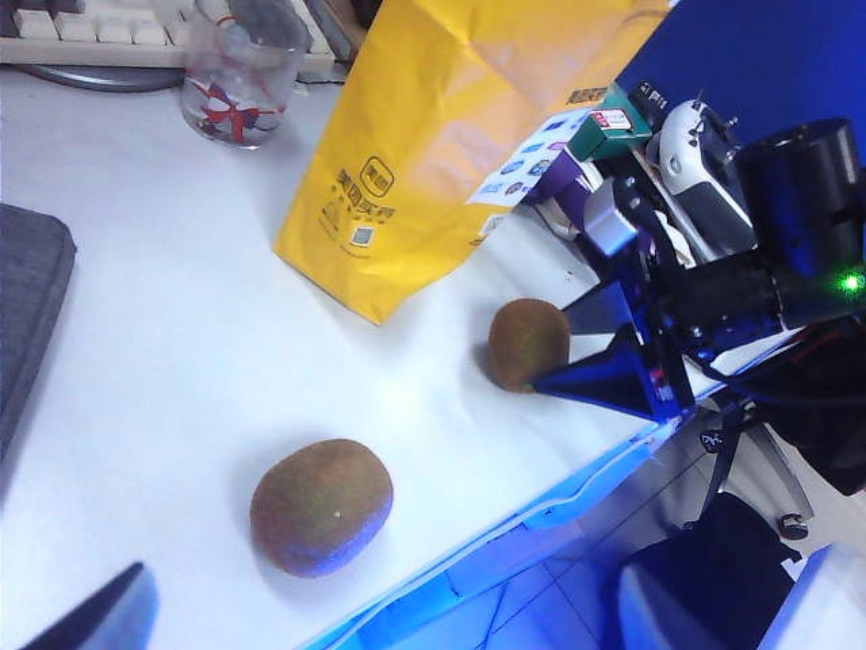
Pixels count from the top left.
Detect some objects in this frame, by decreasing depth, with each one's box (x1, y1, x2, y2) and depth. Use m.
- black office chair: [700, 317, 866, 540]; 1.235 m
- white game controller: [647, 99, 755, 257]; 0.638 m
- green box: [567, 85, 652, 161]; 0.581 m
- white keyboard: [0, 0, 334, 73]; 0.428 m
- clear glass cup: [181, 0, 311, 149]; 0.424 m
- dark gray laptop sleeve: [0, 204, 76, 462]; 0.325 m
- yellow paper bag: [275, 0, 667, 324]; 0.308 m

